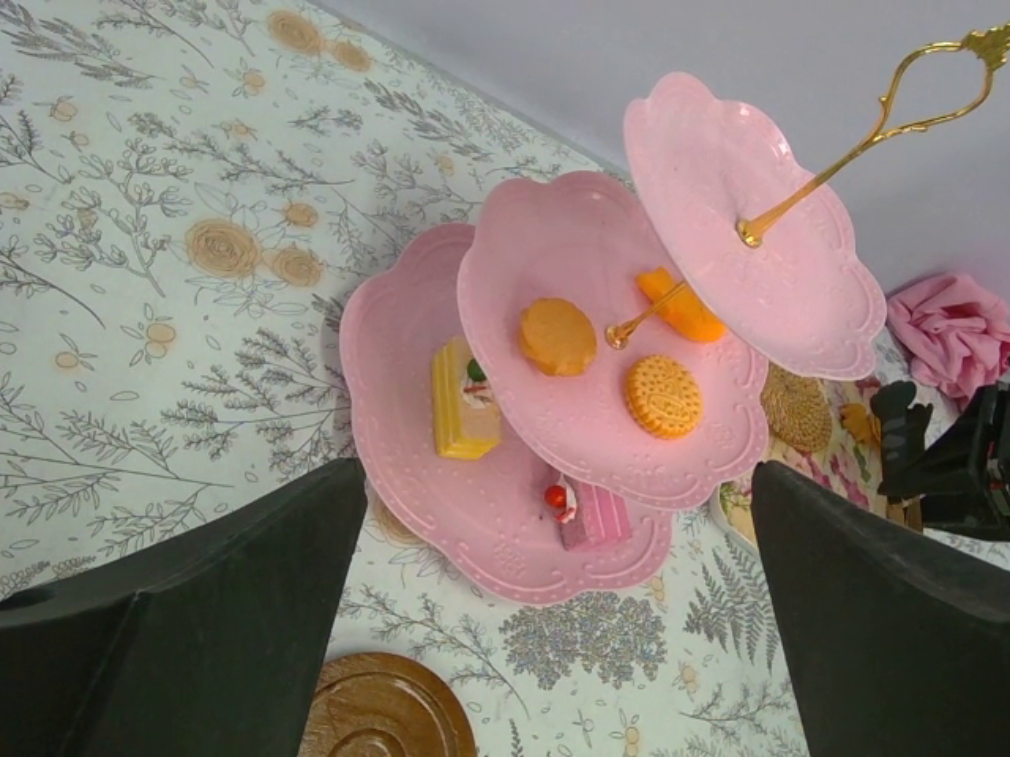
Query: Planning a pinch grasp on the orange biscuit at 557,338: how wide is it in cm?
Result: 4
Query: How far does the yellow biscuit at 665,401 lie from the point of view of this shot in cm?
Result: 36
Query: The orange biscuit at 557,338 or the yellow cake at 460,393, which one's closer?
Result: orange biscuit
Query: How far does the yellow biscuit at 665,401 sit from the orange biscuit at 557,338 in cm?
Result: 7
